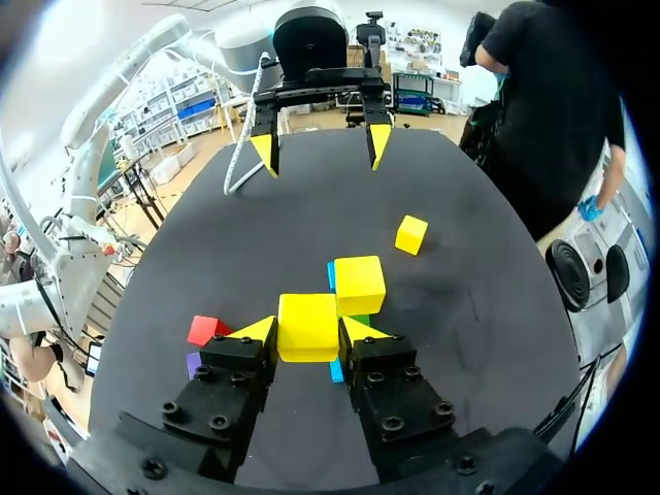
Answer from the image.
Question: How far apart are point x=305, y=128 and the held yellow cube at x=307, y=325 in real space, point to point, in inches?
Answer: ~126.9 in

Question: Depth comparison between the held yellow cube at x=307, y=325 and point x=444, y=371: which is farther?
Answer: point x=444, y=371

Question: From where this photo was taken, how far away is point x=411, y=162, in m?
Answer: ~0.396 m

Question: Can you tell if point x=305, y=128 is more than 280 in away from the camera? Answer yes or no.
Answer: no

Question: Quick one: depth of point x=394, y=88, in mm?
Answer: ~2950 mm

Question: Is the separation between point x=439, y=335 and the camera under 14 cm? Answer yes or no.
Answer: no

